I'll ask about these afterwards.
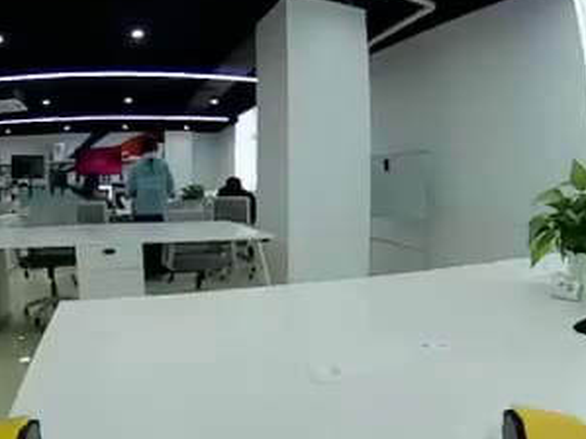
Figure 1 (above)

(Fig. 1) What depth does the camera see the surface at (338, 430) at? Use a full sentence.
The range from the camera to the surface at (338, 430) is 0.45 m.
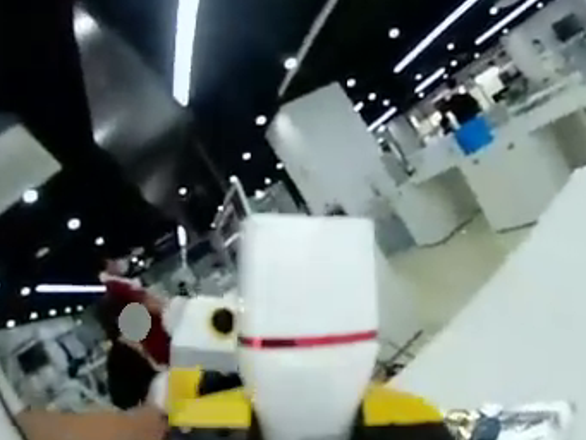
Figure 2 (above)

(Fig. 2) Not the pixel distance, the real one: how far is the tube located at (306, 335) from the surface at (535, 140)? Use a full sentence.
The real-world distance between the tube located at (306, 335) and the surface at (535, 140) is approximately 2.74 m.
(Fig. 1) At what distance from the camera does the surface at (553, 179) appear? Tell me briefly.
The surface at (553, 179) sits 2.33 m from the camera.
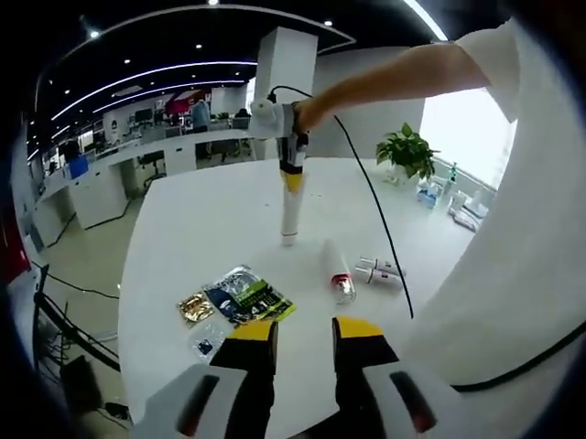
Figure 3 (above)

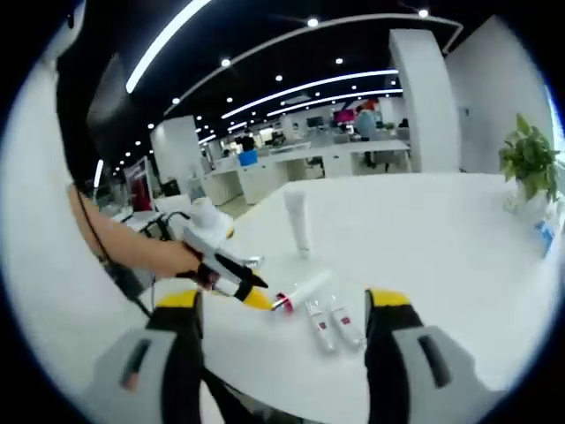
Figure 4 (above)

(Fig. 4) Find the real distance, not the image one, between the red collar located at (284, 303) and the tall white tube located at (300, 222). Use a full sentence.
The direct distance between the red collar located at (284, 303) and the tall white tube located at (300, 222) works out to 0.20 m.
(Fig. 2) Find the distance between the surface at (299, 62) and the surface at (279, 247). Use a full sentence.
The segment joining the surface at (299, 62) and the surface at (279, 247) has a length of 4.32 m.
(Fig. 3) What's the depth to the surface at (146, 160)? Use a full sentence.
The estimated depth of the surface at (146, 160) from the camera is 2.21 m.
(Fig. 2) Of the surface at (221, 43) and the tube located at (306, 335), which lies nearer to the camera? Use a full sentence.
Of the tube located at (306, 335) and the surface at (221, 43), the one nearer the lens is the tube located at (306, 335).
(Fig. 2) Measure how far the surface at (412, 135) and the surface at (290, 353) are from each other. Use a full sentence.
The distance from the surface at (412, 135) to the surface at (290, 353) is 5.49 m.
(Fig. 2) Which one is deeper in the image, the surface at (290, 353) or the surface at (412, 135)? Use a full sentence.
Of the surface at (412, 135) and the surface at (290, 353), the camera is farther from the surface at (412, 135).
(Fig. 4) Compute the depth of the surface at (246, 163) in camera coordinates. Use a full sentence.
The image puts the surface at (246, 163) at a depth of 3.20 m.
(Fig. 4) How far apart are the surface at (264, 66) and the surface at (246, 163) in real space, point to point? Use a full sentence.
The surface at (264, 66) and the surface at (246, 163) sit about 2.20 m from each other.
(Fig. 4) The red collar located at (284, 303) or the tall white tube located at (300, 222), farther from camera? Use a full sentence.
Of the red collar located at (284, 303) and the tall white tube located at (300, 222), the camera is farther from the tall white tube.
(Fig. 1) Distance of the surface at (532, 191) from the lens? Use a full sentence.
The surface at (532, 191) lies at roughly 2.50 m from the camera.
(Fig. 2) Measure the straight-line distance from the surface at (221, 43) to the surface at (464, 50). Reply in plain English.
Straight-line distance, the surface at (221, 43) to the surface at (464, 50): 4.18 m.
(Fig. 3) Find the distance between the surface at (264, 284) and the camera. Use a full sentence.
The camera sees the surface at (264, 284) at a depth of 0.38 m.
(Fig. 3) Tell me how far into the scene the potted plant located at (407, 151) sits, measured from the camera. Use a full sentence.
The potted plant located at (407, 151) sits 0.90 m from the camera.
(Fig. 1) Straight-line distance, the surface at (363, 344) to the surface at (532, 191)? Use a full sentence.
Taking depth into account, the surface at (363, 344) and the surface at (532, 191) are 2.35 m apart.
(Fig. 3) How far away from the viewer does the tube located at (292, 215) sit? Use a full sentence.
The range from the camera to the tube located at (292, 215) is 0.44 m.
